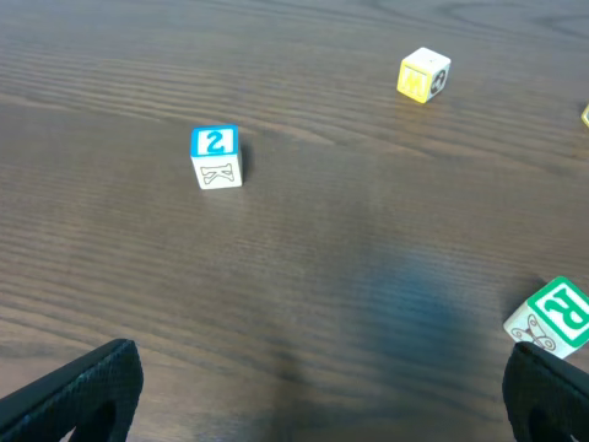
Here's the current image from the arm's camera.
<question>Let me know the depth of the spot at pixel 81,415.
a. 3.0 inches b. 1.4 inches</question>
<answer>a. 3.0 inches</answer>
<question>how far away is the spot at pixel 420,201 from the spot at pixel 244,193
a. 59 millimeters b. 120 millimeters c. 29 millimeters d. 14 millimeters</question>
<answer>b. 120 millimeters</answer>
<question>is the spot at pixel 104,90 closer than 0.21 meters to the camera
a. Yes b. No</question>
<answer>b. No</answer>
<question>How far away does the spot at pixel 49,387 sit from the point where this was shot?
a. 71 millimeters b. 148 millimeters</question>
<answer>a. 71 millimeters</answer>
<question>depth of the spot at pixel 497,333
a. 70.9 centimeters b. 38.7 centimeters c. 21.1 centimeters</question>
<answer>c. 21.1 centimeters</answer>
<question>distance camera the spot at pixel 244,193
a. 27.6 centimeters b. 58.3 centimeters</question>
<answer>a. 27.6 centimeters</answer>
